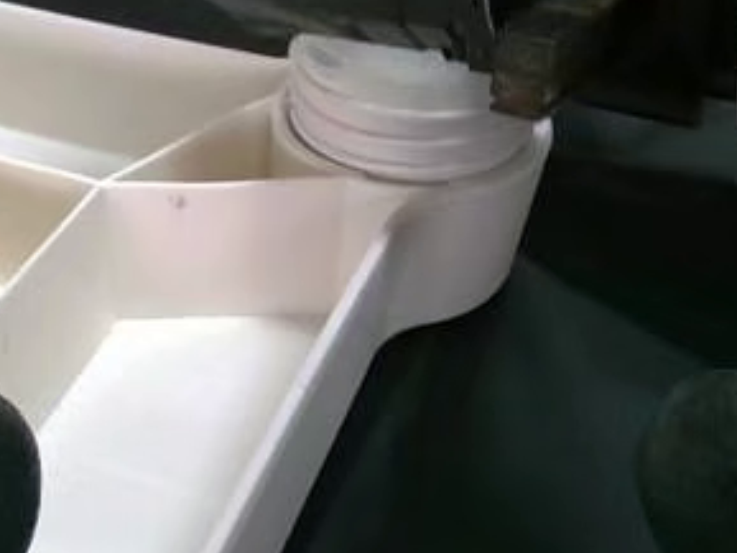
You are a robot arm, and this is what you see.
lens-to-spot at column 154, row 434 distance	6.4 inches.
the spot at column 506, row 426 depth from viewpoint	7.3 inches.
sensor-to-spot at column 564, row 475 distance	7.0 inches.
